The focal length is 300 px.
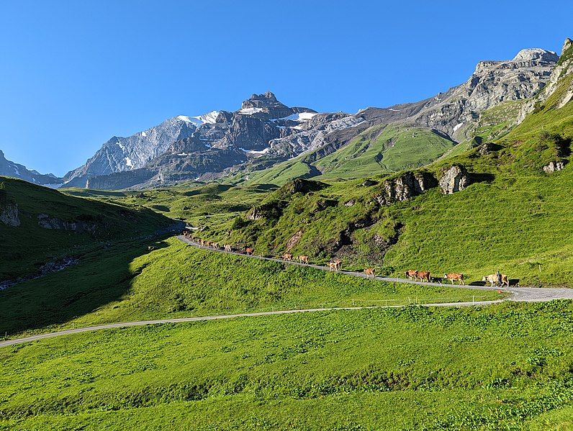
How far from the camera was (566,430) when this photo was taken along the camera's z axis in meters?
16.0

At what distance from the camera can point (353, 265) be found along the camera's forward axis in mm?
68625

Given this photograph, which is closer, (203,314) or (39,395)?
(39,395)

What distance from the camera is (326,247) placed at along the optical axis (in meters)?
77.8

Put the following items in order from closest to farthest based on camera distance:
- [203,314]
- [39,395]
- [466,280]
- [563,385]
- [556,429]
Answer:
[556,429] → [563,385] → [39,395] → [466,280] → [203,314]

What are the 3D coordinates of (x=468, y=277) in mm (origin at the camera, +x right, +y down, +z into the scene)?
(30932, 10535, 51625)

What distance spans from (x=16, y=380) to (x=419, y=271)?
2516 inches

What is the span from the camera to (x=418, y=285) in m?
51.7

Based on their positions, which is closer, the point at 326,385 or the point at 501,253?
the point at 326,385

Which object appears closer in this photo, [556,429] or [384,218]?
[556,429]

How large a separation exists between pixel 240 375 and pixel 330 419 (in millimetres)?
12366

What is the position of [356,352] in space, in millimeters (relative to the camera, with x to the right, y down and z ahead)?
(7411, 14518, 32031)

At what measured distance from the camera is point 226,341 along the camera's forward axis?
140ft

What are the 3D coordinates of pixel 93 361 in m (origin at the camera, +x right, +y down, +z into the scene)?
(-27.77, 21.07, 43.75)

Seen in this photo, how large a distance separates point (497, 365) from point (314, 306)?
1203 inches

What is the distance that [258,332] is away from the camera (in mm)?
44125

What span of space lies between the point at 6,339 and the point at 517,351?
81.2 m

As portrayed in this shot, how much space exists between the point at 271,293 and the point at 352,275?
682 inches

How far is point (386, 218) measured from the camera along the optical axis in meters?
76.6

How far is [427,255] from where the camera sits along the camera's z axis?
203ft

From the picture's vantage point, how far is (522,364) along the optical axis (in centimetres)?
2458

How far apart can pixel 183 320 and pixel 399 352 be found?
42197 mm

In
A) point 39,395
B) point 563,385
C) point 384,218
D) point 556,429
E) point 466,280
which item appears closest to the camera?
point 556,429
